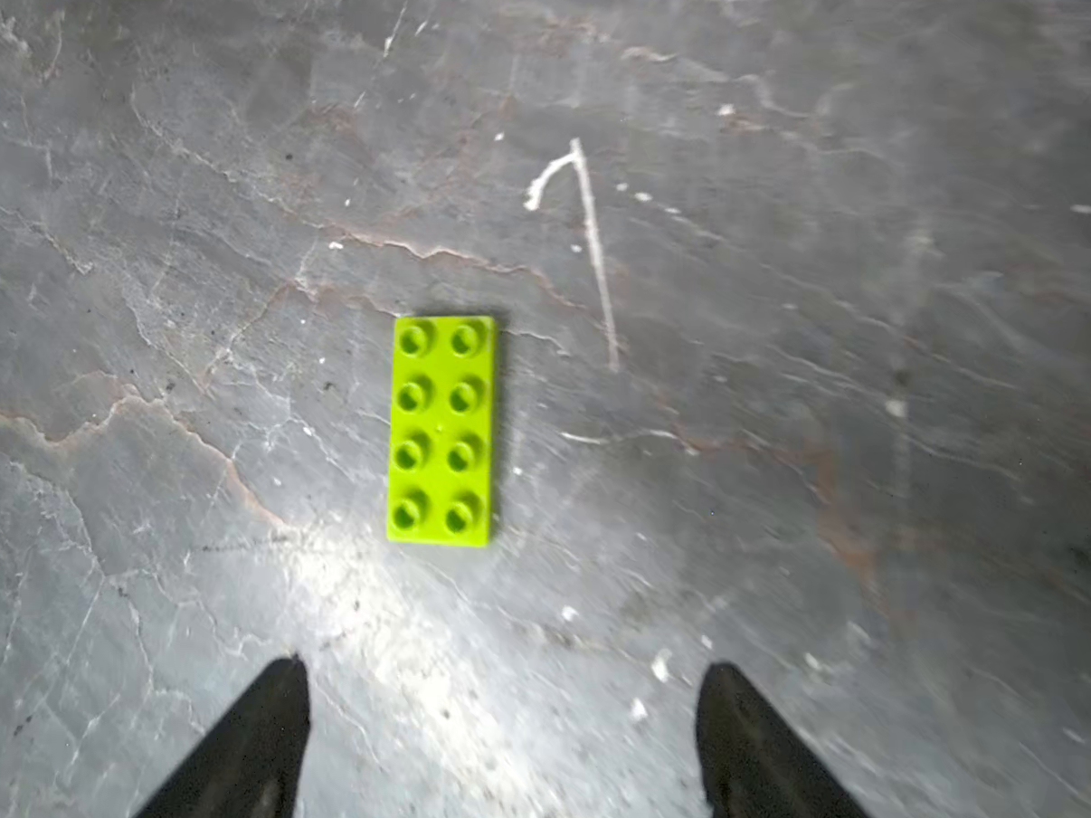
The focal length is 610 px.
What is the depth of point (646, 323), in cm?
18.3
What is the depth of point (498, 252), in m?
0.195
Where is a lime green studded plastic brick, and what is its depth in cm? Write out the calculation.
Position in the image: (442, 355)
Endpoints: (392, 428), (491, 432)
Size in pixels = sqrt((491 - 392)^2 + (432 - 428)^2) = 99 px
True size: about 3.1 cm
Depth = focal length * true size / size in pixels = 610 * 3.1 / 99 = 19.1 cm
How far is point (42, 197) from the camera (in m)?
0.238
